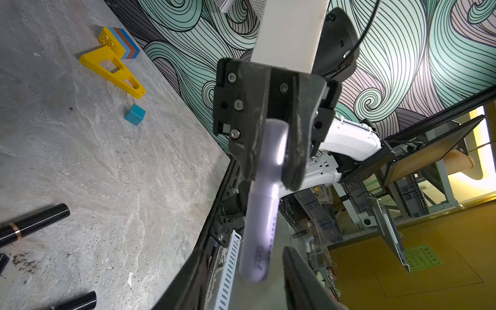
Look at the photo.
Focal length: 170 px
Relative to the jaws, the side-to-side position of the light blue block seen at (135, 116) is 0.25 m to the left.
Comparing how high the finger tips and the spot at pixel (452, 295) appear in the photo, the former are higher.
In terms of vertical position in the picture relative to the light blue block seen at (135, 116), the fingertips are further down.
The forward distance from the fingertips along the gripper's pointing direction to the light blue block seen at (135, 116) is 0.34 m.
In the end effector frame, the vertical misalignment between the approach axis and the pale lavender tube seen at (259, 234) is 0.01 m up.
